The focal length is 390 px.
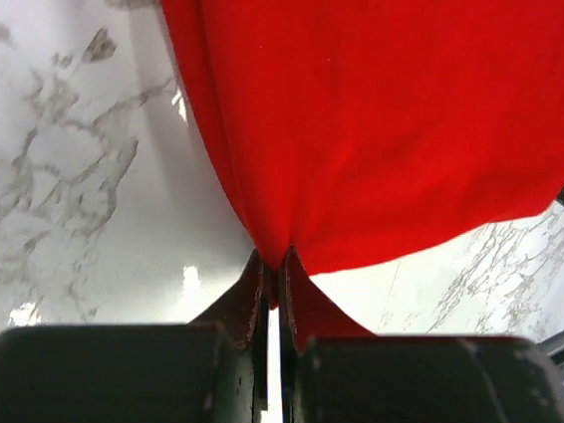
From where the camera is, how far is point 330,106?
0.127 meters

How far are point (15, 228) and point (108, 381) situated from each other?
9.5 cm

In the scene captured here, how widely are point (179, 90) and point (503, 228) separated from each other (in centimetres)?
21.4

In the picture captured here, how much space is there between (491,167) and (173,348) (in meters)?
0.189

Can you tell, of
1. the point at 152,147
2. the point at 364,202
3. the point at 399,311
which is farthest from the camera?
the point at 399,311

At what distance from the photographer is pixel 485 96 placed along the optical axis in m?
0.160

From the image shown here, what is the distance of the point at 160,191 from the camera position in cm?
11.9

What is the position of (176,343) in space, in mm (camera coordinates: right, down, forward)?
(-9, 11, 33)

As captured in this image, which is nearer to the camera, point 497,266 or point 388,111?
point 388,111

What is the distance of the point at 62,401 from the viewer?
3.0 centimetres

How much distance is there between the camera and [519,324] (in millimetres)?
346

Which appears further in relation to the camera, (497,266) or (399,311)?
(497,266)

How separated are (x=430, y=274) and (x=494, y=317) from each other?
12.7 centimetres

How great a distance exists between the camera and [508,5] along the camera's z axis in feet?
0.462

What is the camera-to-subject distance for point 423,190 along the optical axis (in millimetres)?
165

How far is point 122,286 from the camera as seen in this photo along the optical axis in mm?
130

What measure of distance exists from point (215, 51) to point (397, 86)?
0.067 meters

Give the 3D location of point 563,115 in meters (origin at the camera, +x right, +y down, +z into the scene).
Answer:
(0.137, -0.047, 0.188)

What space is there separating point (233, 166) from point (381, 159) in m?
0.059

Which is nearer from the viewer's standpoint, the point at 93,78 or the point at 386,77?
the point at 93,78

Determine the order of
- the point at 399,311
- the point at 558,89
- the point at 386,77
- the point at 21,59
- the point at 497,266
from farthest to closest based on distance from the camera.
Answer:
1. the point at 497,266
2. the point at 399,311
3. the point at 558,89
4. the point at 386,77
5. the point at 21,59

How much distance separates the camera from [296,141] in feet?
0.416

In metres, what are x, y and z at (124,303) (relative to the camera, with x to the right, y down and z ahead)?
(-0.055, 0.032, 0.134)
